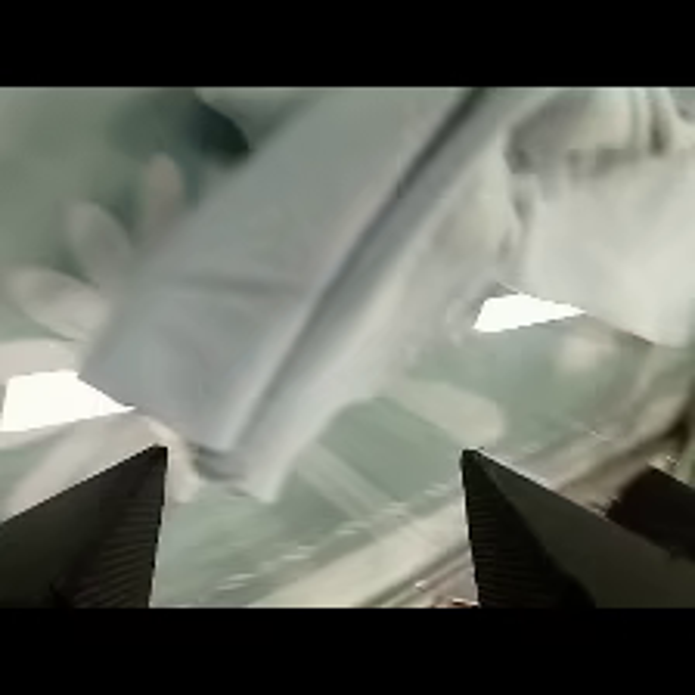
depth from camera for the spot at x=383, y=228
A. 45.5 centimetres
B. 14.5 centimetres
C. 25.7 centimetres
C.

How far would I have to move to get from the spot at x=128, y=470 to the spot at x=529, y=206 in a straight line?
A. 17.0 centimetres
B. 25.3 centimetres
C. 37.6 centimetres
B.

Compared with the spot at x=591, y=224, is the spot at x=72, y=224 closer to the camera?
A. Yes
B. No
A.

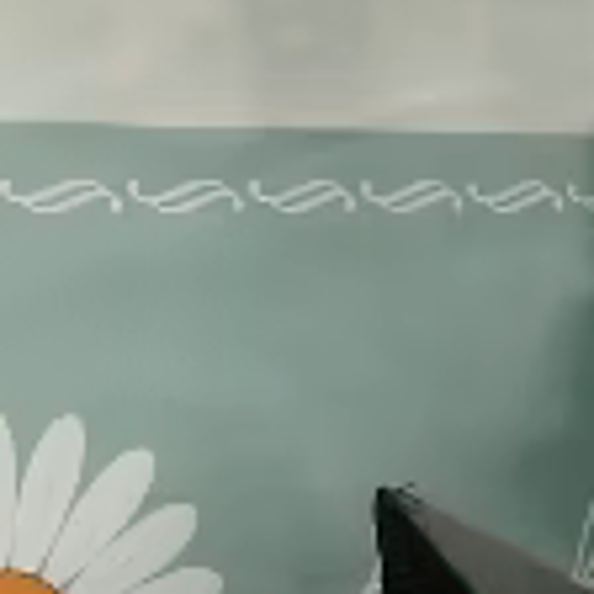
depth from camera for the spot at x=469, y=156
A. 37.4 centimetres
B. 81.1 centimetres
A.

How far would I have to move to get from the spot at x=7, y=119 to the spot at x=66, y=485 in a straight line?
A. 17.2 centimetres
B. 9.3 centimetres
B.

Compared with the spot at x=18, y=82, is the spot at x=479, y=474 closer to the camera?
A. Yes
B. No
B.

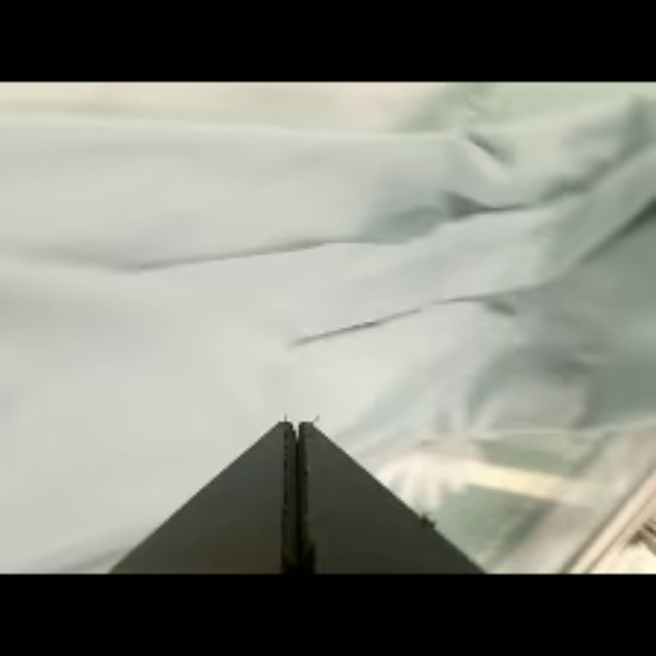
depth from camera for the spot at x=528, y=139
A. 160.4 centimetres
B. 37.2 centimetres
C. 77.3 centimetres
B.

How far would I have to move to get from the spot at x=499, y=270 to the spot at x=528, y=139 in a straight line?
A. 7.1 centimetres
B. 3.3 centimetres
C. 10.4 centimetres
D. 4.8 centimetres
A.

